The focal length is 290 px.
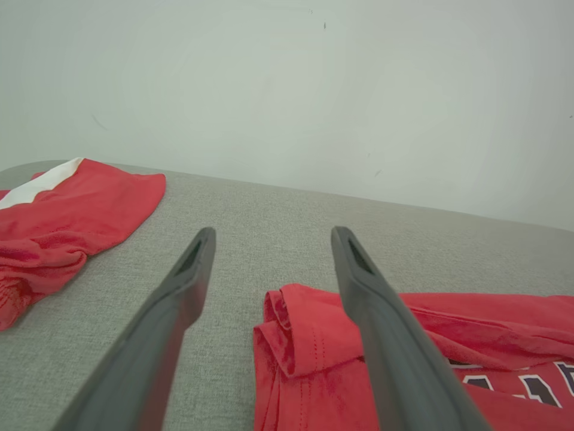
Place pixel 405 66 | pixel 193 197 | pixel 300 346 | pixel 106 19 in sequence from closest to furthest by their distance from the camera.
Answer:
pixel 300 346
pixel 193 197
pixel 106 19
pixel 405 66

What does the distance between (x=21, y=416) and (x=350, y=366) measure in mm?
177

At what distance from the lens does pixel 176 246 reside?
0.829 feet

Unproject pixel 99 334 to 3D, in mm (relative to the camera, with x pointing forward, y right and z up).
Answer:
(173, -117, -75)

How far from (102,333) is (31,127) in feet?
1.784

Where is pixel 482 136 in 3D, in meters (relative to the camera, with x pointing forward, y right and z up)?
(0.599, 0.395, 0.160)

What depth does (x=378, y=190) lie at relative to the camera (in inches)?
24.94

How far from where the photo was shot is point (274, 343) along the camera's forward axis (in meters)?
0.174

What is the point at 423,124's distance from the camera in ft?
1.897

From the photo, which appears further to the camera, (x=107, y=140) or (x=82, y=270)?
(x=107, y=140)

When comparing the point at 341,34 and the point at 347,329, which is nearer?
the point at 347,329

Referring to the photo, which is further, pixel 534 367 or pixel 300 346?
pixel 534 367

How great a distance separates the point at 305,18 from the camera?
1.557 ft

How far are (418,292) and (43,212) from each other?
0.329 m

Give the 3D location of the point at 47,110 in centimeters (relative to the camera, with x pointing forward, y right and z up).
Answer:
(49.0, -44.0, 19.3)

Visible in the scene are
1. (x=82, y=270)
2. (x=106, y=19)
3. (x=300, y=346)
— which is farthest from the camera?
(x=106, y=19)

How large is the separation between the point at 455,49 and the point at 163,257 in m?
0.592

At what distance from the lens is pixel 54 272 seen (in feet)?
0.594

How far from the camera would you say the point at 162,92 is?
501 millimetres

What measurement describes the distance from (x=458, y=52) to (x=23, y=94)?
0.788 metres

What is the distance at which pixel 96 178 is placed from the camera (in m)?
0.292

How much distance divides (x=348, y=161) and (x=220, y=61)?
30.5 cm

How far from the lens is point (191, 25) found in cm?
46.0
